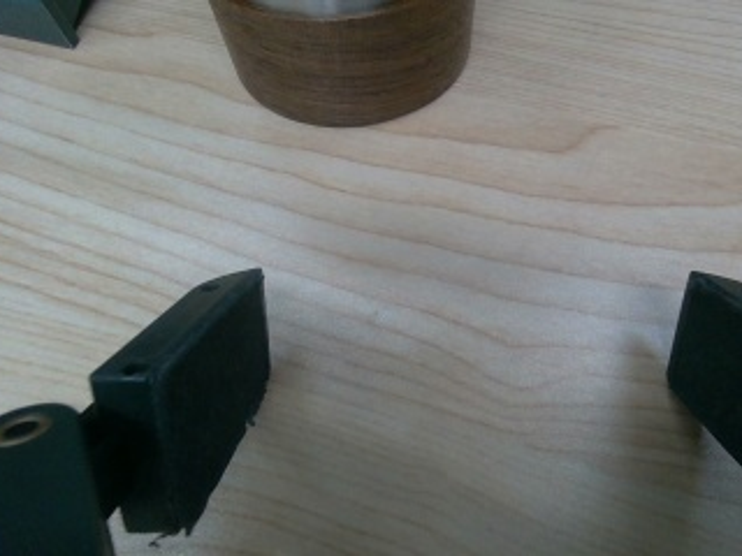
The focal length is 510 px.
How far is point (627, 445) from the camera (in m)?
0.095
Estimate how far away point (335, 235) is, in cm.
11.8
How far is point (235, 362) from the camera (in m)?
0.076
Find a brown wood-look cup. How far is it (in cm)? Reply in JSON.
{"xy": [339, 70], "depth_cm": 11.7}
